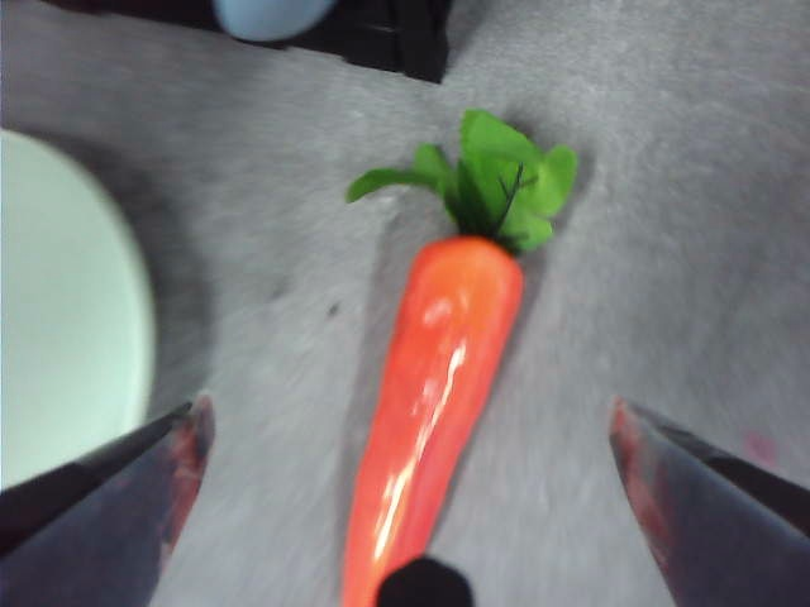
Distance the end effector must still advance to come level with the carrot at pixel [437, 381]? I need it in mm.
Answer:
Looks like 46 millimeters.
